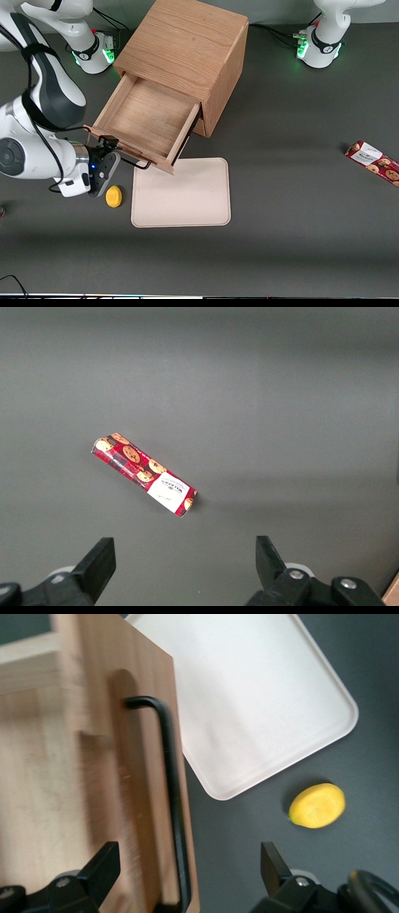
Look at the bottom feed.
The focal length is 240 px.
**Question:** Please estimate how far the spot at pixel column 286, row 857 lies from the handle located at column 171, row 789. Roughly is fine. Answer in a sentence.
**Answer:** The spot at pixel column 286, row 857 and the handle located at column 171, row 789 are 330 mm apart.

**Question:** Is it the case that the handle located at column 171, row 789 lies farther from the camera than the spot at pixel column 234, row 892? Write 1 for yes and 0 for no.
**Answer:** 0

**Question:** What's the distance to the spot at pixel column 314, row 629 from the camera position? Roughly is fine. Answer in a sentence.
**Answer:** From the lens, the spot at pixel column 314, row 629 is about 362 mm away.

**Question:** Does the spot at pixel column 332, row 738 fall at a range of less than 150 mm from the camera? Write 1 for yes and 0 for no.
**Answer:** 0

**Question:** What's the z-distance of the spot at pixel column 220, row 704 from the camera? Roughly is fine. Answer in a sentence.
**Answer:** From the viewpoint of this photo, the spot at pixel column 220, row 704 is 418 mm away.

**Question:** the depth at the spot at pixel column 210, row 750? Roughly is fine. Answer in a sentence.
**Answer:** In camera coordinates, the spot at pixel column 210, row 750 has a depth of 433 mm.

